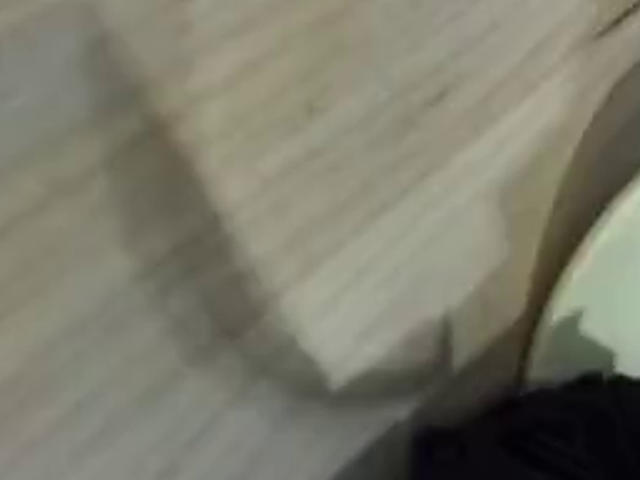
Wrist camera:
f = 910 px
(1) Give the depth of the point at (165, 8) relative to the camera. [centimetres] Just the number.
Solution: 10.0
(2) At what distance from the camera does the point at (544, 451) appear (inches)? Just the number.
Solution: 6.3
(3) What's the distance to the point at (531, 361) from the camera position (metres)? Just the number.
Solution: 0.178
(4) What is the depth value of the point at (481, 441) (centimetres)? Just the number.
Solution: 17.0
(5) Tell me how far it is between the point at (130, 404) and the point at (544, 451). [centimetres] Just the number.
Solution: 8.4
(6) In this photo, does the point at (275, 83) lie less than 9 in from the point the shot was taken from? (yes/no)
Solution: Yes.
